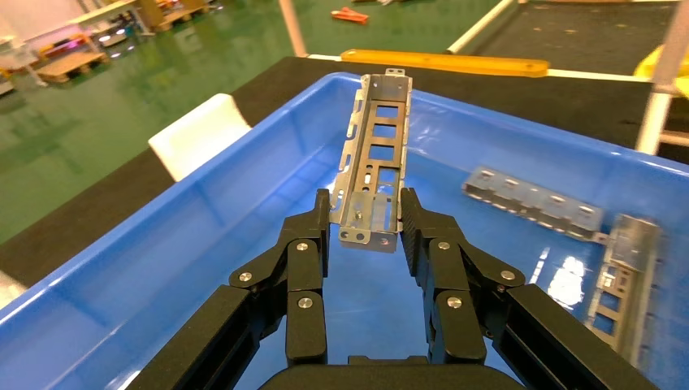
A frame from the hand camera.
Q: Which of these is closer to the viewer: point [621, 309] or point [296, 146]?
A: point [621, 309]
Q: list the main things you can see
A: black gripper, metal brackets, blue bin, dark work surface, green floor
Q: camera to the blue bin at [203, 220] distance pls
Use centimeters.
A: approximately 31.4 centimeters
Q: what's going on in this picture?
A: a black gripper is holding a slotted metal bracket over a blue plastic bin that has more metal parts in it.
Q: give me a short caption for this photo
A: a gripper holds up a metal part above a blue bin.
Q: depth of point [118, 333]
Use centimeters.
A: approximately 27.8 centimeters
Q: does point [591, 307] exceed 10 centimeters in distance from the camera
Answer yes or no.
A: yes
